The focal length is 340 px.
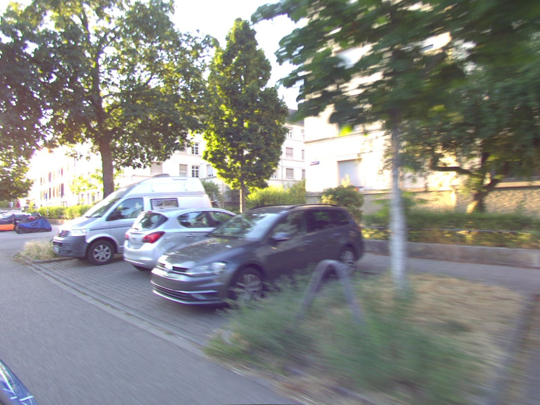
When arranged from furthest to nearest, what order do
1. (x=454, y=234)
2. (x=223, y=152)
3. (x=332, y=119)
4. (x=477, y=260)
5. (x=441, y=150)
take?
1. (x=223, y=152)
2. (x=441, y=150)
3. (x=454, y=234)
4. (x=477, y=260)
5. (x=332, y=119)

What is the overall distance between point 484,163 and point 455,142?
4.00 ft

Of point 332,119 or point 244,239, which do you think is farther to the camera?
point 244,239

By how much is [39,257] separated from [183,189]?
486 centimetres

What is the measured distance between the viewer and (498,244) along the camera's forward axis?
8.63m

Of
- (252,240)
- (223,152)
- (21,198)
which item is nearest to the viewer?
(252,240)

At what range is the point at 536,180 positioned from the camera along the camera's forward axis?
39.6ft

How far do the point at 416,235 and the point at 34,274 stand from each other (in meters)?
9.81

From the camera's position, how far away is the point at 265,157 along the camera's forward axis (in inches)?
636

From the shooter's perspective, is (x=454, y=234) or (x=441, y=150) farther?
(x=441, y=150)

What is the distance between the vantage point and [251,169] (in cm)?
1607

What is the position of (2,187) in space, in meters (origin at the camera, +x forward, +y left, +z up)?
(33.08, 26.53, 1.42)

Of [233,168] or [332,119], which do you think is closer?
[332,119]

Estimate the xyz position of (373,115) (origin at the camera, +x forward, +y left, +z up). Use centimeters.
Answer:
(441, -136, 110)

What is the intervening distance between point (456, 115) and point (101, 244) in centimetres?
873

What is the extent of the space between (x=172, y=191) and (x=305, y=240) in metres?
6.48

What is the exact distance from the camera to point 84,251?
29.0 ft

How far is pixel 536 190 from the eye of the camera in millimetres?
12072

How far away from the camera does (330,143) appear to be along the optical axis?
62.3ft

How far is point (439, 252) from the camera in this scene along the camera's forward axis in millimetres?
8424

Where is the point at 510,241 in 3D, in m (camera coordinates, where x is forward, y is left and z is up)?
(7.59, -5.36, -0.84)

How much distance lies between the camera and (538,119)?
24.8 feet

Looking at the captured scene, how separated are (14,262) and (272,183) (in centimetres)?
1436
